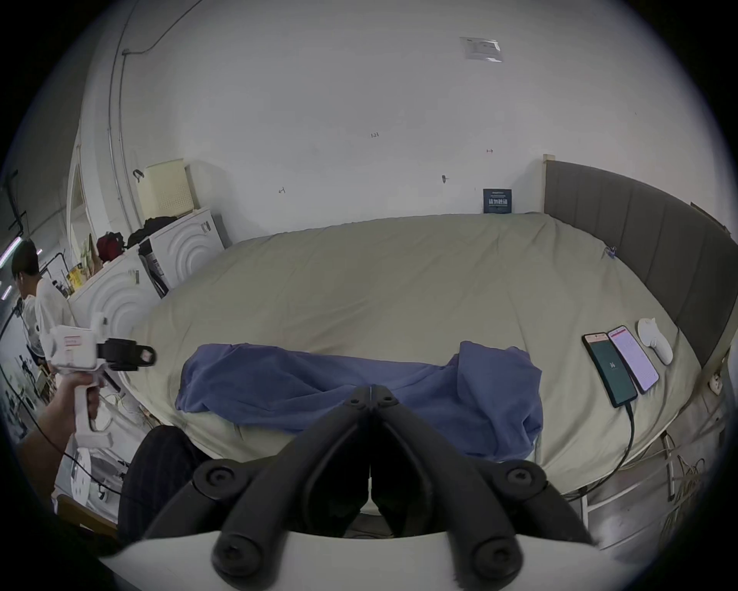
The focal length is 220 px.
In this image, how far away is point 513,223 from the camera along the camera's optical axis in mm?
771

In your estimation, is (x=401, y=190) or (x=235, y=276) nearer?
(x=235, y=276)

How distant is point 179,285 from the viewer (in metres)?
0.915

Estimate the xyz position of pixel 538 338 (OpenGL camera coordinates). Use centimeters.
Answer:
(31.3, -7.9, -31.9)

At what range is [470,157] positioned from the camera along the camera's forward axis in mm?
931

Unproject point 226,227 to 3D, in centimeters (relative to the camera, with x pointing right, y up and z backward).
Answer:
(-114.8, 54.4, -145.8)

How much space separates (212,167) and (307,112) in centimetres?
86.7

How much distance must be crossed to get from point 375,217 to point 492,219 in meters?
0.652

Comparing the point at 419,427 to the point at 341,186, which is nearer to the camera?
the point at 419,427

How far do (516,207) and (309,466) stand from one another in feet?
4.613

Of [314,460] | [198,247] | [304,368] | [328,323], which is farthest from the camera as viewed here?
[198,247]

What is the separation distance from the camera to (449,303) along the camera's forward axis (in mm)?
449

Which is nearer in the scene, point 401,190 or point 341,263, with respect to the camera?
point 341,263

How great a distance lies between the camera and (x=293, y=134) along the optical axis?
39.65 inches

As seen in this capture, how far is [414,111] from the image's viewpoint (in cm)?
84.6

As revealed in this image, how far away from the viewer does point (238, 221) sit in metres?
1.404

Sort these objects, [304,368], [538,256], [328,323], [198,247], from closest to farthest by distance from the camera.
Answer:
[304,368] → [328,323] → [538,256] → [198,247]

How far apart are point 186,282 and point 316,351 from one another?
1032 millimetres

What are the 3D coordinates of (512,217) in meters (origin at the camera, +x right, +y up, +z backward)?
(0.699, 0.382, -0.868)

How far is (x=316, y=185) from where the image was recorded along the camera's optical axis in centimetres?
117.6

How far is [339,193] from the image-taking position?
1.184m

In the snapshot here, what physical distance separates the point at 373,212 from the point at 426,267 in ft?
2.493

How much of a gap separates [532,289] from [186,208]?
2060 millimetres
